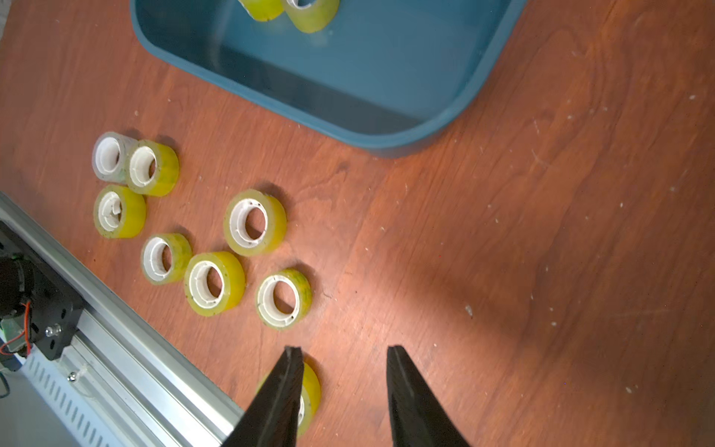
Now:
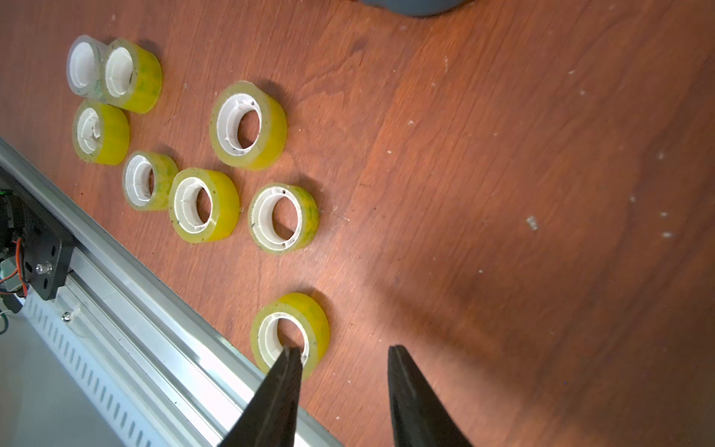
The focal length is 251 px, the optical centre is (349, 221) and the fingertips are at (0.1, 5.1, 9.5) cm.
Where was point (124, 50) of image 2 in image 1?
[148, 149]
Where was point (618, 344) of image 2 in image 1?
[529, 402]
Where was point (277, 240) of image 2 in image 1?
[278, 315]
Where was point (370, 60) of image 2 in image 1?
[351, 179]
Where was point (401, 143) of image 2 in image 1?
[375, 243]
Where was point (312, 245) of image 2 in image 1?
[306, 318]
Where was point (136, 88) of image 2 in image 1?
[157, 181]
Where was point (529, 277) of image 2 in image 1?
[469, 351]
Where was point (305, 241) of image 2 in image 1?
[301, 317]
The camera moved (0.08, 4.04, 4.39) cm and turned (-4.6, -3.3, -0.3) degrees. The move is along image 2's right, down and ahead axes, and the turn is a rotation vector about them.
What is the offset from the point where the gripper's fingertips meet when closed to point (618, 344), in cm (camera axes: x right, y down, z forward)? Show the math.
In image 1: (529, 402)
Lens distortion: small
Without the rotation = (529, 402) rotated by (4.6, 3.3, 0.3) degrees = (540, 381)
Disparity in x = 540 - 618 = -78 px
Pixels from centre = 540 - 349 = 191 px
Depth = (focal length * move right - pixels from centre * move ahead) / disparity = (251 * 0.08 - 191 * 4.39) / (-78) = (20.08 - 838.49) / (-78) = -818.41 / (-78) = 10.5 cm
Right of the camera: about 11.3 cm
Down from the camera: about 4.8 cm
Offset = (right, down, depth) - fingertips = (11.3, 4.8, 10.5) - (0.1, 5.1, 9.5) = (11.2, -0.3, 1.0) cm
Between the fingers? no
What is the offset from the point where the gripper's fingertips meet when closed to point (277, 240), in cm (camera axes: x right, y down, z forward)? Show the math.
In image 1: (278, 315)
Lens distortion: small, but non-square pixels can throw off triangulation
Depth: about 15.3 cm
Right of the camera = (x - centre x) * depth / focal length = (277 - 349) * 15.3 / 251 = -4.4 cm
Down from the camera = (y - centre y) * depth / focal length = (240 - 221) * 15.3 / 251 = 1.2 cm
Offset = (right, down, depth) - fingertips = (-4.4, 1.2, 15.3) - (0.1, 5.1, 9.5) = (-4.5, -3.9, 5.8) cm
Between the fingers? no
